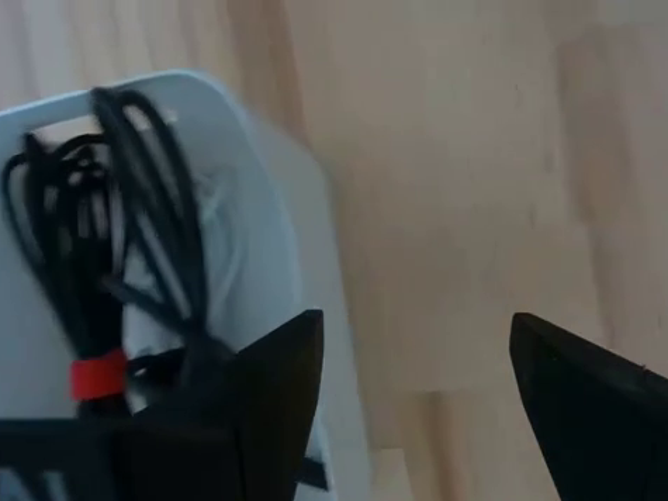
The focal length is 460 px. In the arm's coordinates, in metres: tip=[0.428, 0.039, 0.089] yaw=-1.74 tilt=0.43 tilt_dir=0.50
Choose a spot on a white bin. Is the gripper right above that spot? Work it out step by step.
White bin: pixel (2, 359)
Going straight down, the gripper lands at: (466, 298)
Gap right in the picture ≈ -0.172 m
Gap up in the picture ≈ -0.021 m
Picture right, in the arm's axes = (cos(yaw), sin(yaw)) = (cos(-1.74), sin(-1.74)) = (-0.168, -0.986)
Picture up, in the arm's axes = (-sin(yaw), cos(yaw)) = (0.986, -0.168)
Move = gap right × picture right + gap up × picture up = -0.172 × (-0.168, -0.986) + (-0.021) × (0.986, -0.168) = (0.008, 0.173) m
Target = tip + move = (0.428, 0.039) + (0.008, 0.173) = (0.436, 0.212) m
Length of the move = √(0.008² + 0.173²) = 0.173 m
Lined up (within 0.02 m)? 0.173 ≥ 0.02, so no
